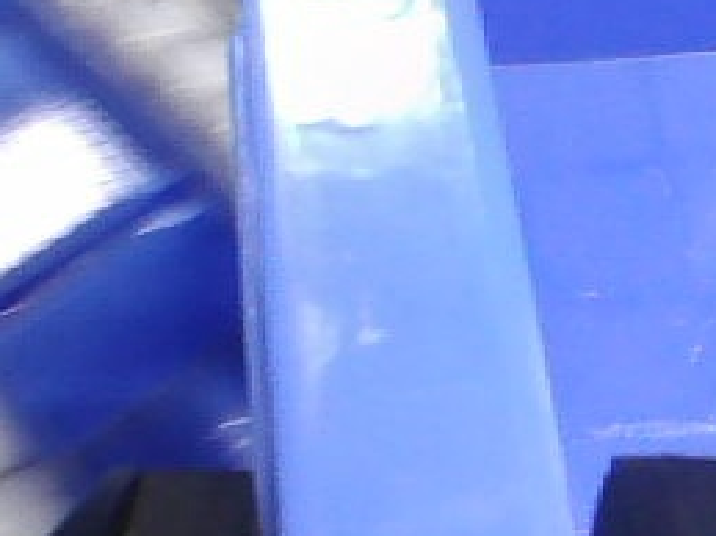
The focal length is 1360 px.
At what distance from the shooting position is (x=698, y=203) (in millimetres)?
314

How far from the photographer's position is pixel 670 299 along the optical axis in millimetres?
303

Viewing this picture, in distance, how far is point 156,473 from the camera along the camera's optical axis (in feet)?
0.355

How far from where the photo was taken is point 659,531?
0.100 metres

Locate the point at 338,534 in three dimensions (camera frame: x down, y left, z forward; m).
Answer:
(0.020, 0.001, 0.107)

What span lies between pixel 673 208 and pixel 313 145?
0.693 feet

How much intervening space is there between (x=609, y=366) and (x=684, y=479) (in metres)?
0.194

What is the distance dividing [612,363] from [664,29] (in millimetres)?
85

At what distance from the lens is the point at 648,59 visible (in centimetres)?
33.4

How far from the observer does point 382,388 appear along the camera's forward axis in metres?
0.106

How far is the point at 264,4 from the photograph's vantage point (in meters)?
0.139

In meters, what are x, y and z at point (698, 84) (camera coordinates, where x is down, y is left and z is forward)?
(-0.045, -0.083, 0.331)

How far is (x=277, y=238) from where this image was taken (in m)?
0.112

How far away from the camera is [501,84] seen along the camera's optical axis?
321 millimetres

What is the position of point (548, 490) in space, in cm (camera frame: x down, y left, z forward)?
(1.8, -1.6, 11.5)

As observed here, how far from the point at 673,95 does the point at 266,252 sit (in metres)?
0.232

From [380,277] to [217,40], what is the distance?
48.2 centimetres

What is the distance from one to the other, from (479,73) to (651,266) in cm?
19.1
